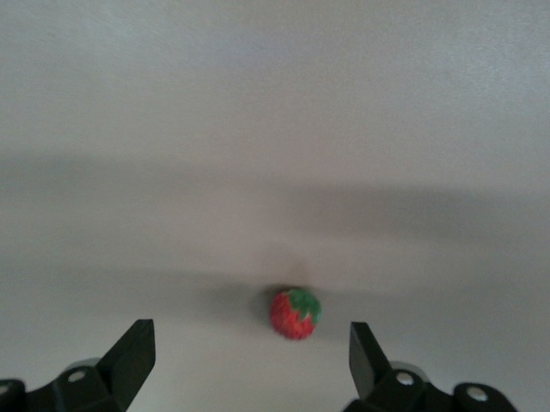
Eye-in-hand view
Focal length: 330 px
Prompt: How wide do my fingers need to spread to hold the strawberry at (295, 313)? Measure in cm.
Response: I'd estimate 3.2 cm.

